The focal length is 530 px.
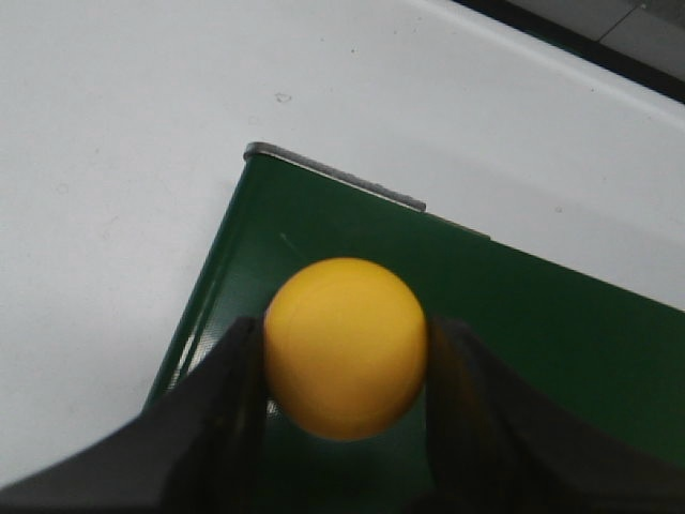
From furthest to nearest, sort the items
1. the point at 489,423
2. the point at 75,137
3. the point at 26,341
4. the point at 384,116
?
1. the point at 384,116
2. the point at 75,137
3. the point at 26,341
4. the point at 489,423

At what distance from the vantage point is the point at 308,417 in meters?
0.074

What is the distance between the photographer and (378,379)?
0.277ft

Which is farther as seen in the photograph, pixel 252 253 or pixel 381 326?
pixel 252 253

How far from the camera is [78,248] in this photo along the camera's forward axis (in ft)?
0.868

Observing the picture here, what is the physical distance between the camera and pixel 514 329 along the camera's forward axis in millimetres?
227

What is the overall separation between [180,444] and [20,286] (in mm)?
225

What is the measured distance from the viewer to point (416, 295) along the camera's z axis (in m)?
0.222

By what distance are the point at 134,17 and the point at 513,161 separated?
242 mm

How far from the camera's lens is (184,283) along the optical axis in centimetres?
27.2

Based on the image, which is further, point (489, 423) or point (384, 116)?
point (384, 116)

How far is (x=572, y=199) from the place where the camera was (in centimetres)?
33.8

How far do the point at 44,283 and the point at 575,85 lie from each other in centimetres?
34.4

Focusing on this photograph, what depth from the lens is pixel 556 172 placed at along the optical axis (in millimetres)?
341

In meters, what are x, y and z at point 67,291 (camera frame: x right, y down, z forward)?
(-0.134, 0.028, 0.259)

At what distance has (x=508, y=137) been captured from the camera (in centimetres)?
34.0

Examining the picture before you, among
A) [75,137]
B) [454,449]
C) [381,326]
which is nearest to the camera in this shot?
[454,449]

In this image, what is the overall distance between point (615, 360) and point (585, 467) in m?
0.189

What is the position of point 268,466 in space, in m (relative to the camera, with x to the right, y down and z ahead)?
(-0.009, 0.026, 0.061)

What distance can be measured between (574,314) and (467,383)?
0.159 meters

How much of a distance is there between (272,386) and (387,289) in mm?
35

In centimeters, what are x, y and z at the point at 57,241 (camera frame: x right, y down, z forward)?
(-14.2, 0.3, 26.3)
